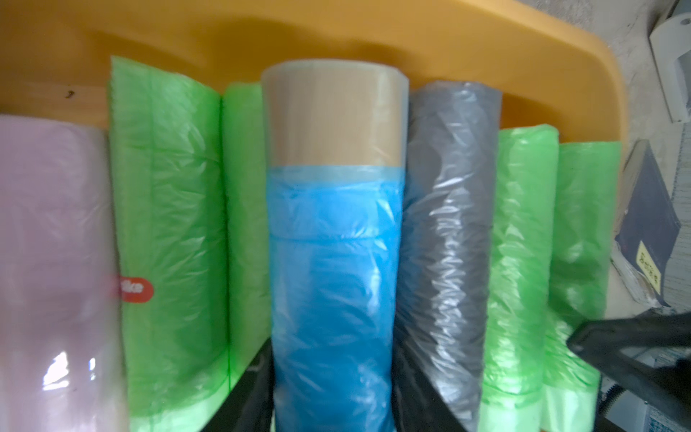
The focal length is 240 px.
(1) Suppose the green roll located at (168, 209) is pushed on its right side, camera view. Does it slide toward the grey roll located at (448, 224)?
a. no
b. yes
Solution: a
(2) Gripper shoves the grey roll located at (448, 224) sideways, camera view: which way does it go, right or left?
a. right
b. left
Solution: a
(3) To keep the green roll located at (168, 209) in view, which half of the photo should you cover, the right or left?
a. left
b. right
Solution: b
